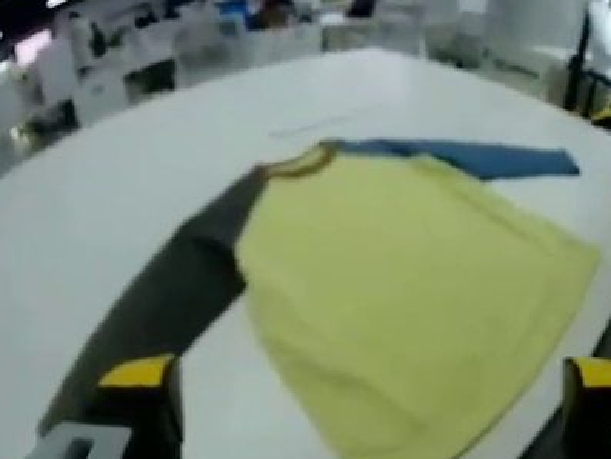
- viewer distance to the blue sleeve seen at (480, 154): 18.8 inches
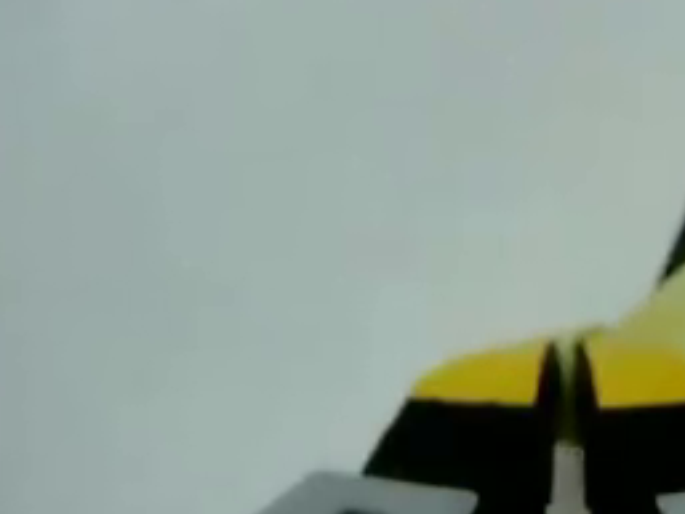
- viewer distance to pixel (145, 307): 8.3 inches
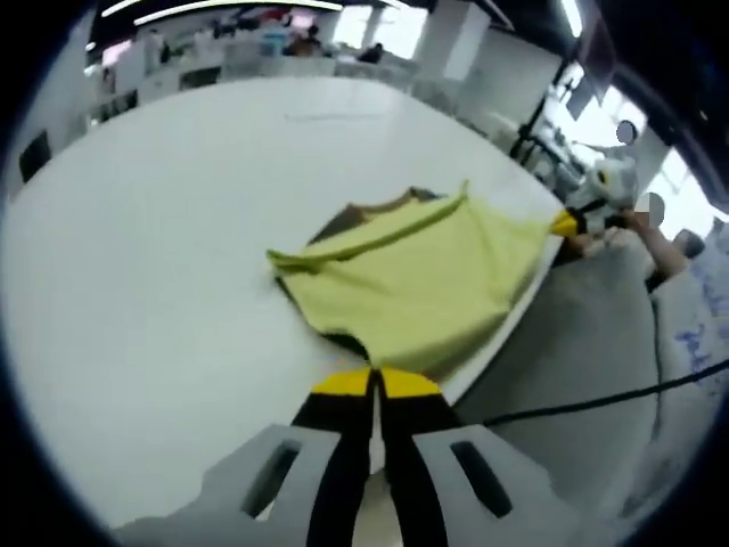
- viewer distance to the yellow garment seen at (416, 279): 9.9 inches
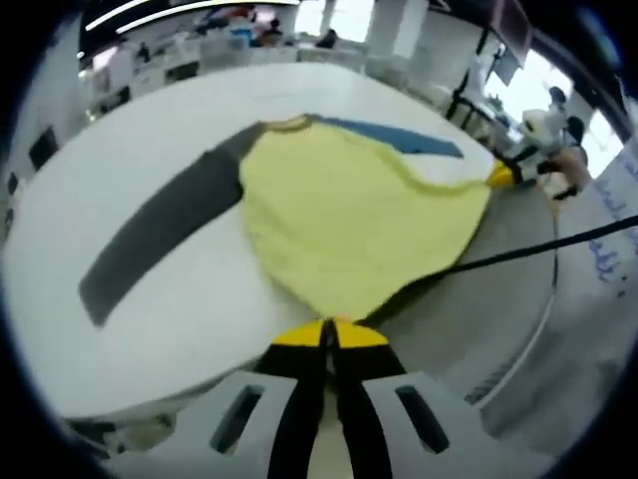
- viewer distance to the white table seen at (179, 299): 7.0 inches
